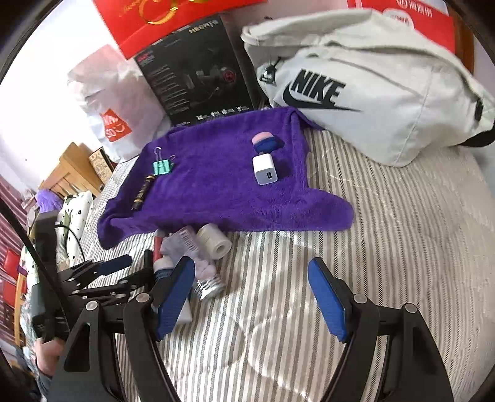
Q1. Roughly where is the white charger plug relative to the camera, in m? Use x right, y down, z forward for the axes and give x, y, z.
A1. (0.017, -0.045, 0.232)

